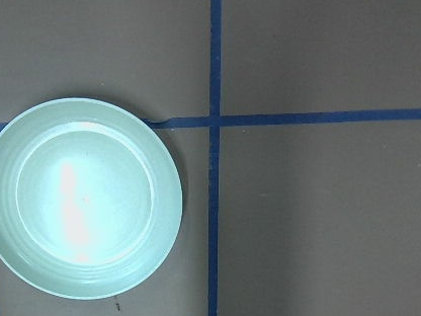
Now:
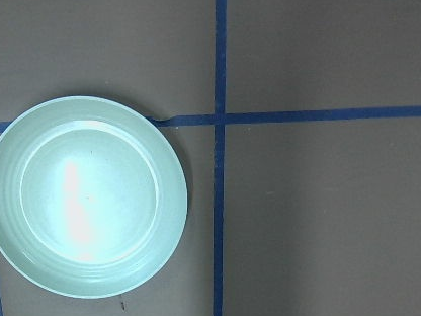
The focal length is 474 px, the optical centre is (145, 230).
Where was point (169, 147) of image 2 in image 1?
[164, 149]
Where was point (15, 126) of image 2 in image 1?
[11, 127]
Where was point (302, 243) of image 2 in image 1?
[296, 245]
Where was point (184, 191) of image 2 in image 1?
[179, 193]
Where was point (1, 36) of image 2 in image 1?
out of view
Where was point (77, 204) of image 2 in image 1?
[73, 205]
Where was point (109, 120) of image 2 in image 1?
[105, 121]
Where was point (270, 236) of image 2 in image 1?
[265, 238]
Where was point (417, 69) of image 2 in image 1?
[410, 72]
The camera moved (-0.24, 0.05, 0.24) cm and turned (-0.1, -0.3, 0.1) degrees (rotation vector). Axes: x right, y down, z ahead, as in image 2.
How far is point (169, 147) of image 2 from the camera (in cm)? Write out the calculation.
Same point in image 1: (164, 149)
Lens distortion: small
With the camera's turn undone = (164, 149) rotated by (0.1, 0.3, -0.1) degrees = (166, 148)
Shift in x = 166 - 169 = -3 px, too small to triangulate
Estimated depth: about 43.6 cm
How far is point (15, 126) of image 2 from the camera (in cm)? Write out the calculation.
Same point in image 1: (11, 127)
Lens distortion: small
With the camera's turn undone = (11, 127) rotated by (0.1, 0.3, -0.1) degrees = (13, 127)
Shift in x = 13 - 15 = -2 px, too small to triangulate
Estimated depth: about 43.7 cm
